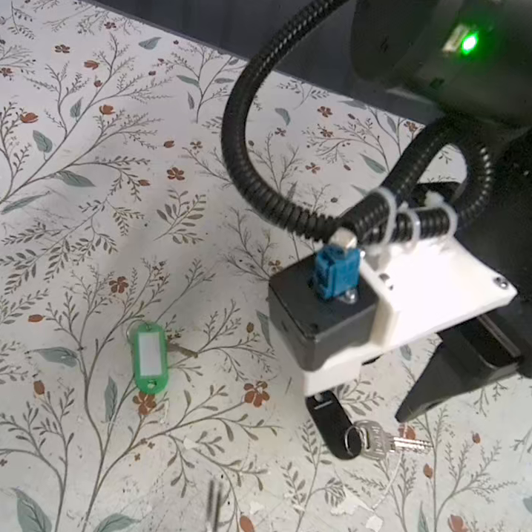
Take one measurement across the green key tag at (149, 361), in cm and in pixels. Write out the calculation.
Actual size ≈ 4.7 cm
Opposite edges: (148, 322), (150, 394)
Size in pixels = √((150 − 148)² + (394 − 322)²) = 72 px
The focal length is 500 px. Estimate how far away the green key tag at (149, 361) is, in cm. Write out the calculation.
Distance from the camera = focal length × actual size ÷ size in pixels = 500 × 4.7 ÷ 72 = 32.6 cm
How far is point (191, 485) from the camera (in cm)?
30.0
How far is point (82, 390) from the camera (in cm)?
32.6
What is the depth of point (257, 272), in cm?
40.2
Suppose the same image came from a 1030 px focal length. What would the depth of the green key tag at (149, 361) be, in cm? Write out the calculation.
Distance from the camera = focal length × actual size ÷ size in pixels = 1030 × 4.7 ÷ 72 = 67.2 cm
